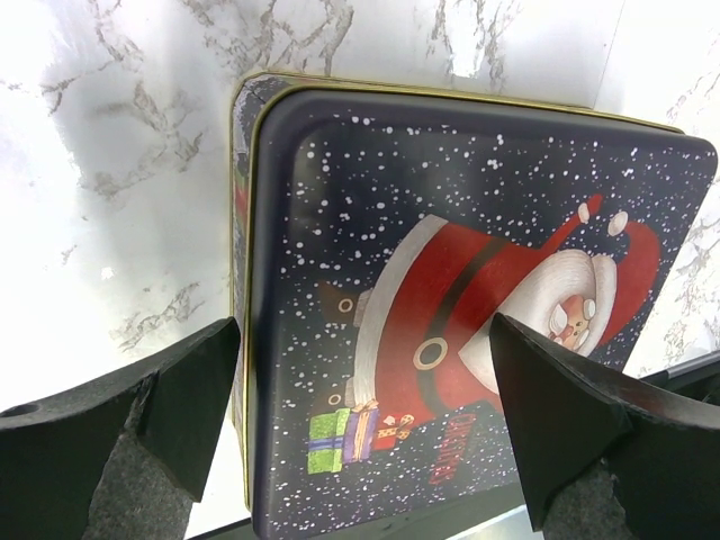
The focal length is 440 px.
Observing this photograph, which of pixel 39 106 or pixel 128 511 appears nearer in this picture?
pixel 128 511

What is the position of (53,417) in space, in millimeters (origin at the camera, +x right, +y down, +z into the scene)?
(-47, 22, 66)

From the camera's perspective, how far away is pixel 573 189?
137 millimetres

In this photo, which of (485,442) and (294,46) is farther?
(485,442)

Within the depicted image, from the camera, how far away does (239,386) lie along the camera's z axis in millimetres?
167

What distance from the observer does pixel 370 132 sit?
0.344 feet

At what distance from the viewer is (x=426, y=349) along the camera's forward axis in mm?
145

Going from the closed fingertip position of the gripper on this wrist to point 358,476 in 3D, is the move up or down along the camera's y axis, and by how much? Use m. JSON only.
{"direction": "down", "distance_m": 0.057}

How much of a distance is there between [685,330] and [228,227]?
379mm

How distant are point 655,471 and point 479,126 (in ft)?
0.285

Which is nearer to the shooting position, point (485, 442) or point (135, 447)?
point (135, 447)

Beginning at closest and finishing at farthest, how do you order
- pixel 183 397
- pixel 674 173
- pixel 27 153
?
pixel 183 397 → pixel 27 153 → pixel 674 173

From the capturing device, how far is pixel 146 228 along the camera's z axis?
15.3 cm

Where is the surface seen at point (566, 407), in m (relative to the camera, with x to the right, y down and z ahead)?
(0.042, 0.028, 0.092)

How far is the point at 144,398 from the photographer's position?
8.7 cm

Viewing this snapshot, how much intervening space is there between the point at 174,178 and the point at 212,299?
0.051m

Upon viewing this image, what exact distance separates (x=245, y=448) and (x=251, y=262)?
7.7 cm

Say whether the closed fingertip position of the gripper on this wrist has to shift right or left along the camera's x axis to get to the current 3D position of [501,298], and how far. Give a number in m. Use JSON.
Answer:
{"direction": "right", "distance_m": 0.047}

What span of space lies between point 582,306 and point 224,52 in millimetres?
152

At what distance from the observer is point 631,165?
14.2cm

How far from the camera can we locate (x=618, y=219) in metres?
0.151

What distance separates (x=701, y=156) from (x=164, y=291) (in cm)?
20.0

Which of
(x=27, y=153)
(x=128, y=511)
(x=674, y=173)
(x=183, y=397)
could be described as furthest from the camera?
(x=674, y=173)

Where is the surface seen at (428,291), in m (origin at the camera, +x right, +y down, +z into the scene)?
(0.019, 0.006, 0.134)

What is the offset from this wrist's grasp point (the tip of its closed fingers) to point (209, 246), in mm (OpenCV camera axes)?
(-57, -28, 17)

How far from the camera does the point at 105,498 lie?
75 mm

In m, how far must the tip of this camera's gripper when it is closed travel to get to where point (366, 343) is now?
0.015
